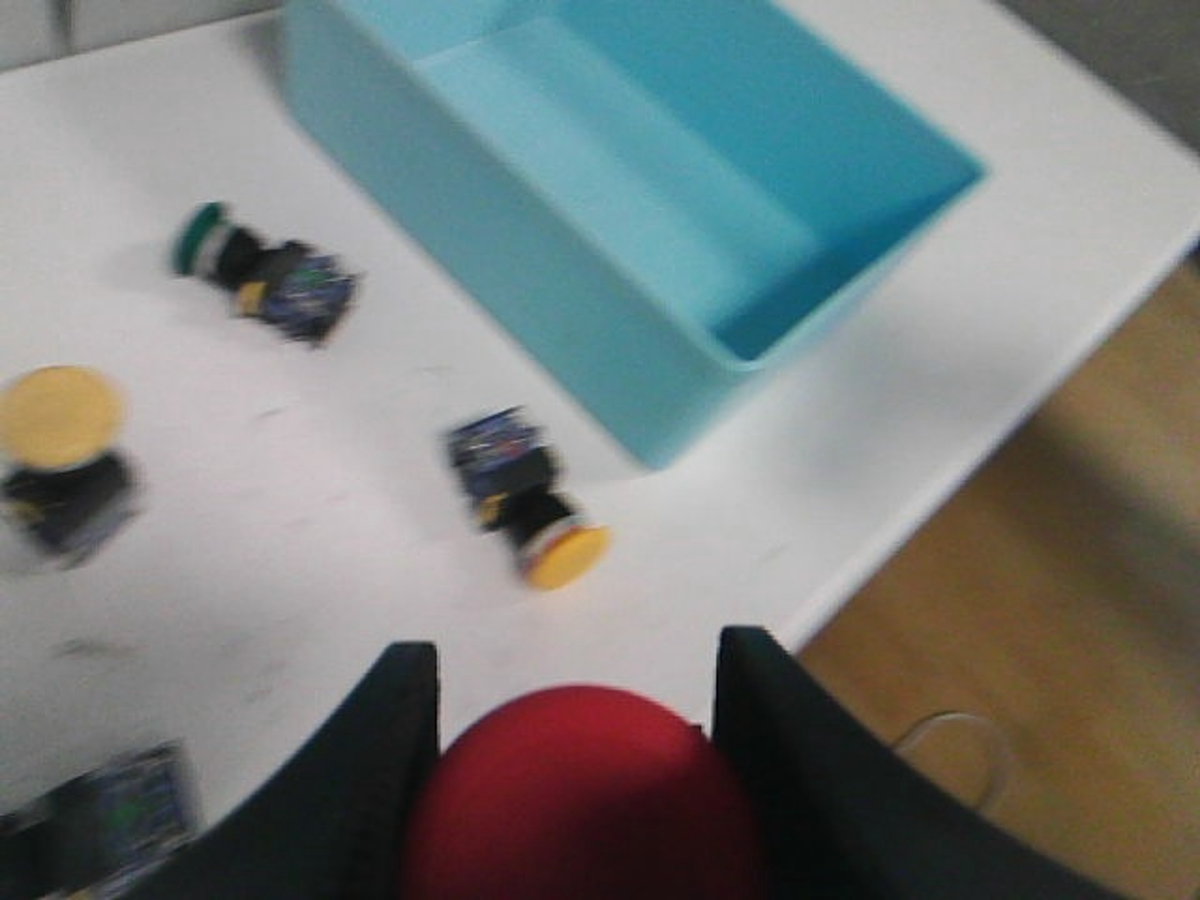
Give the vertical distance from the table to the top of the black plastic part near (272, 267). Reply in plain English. Measured up from the table, the highest point of the black plastic part near (272, 267) is at 2.9 centimeters.
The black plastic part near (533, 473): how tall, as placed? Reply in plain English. The black plastic part near (533, 473) rises 3.1 centimeters from the table.
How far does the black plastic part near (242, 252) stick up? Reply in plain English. As it sits, the black plastic part near (242, 252) is 2.9 centimeters tall.
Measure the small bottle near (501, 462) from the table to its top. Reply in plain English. In this pose, the height of the small bottle near (501, 462) is 3.7 centimeters.
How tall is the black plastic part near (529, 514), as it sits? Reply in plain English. In this pose, the height of the black plastic part near (529, 514) is 3.2 centimeters.
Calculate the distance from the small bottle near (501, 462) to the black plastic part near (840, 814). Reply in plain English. The small bottle near (501, 462) and the black plastic part near (840, 814) are 32.9 centimeters apart.
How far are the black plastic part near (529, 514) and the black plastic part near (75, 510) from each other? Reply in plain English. Between the black plastic part near (529, 514) and the black plastic part near (75, 510), the distance is 16.6 centimeters.
